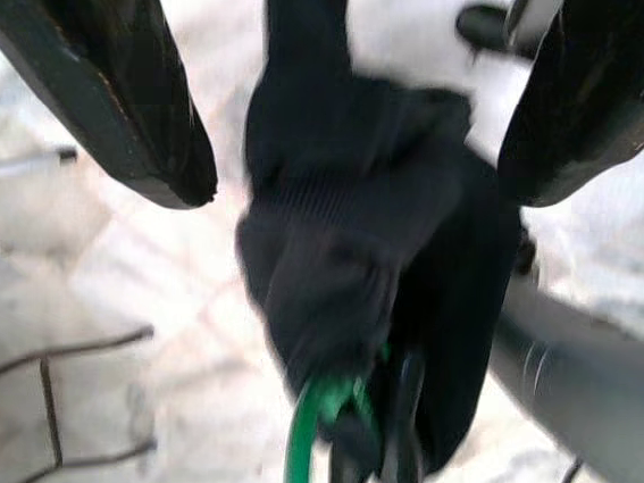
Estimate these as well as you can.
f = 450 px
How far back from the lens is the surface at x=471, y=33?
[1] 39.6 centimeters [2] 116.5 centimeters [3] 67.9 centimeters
3
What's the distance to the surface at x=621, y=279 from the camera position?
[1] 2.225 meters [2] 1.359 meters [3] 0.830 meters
3
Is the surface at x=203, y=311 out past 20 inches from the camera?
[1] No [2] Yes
2
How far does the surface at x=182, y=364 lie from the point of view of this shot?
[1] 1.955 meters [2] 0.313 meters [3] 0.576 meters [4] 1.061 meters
4
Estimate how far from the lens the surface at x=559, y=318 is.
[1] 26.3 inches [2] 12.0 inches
2
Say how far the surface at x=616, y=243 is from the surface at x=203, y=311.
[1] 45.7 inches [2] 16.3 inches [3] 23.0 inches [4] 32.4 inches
4
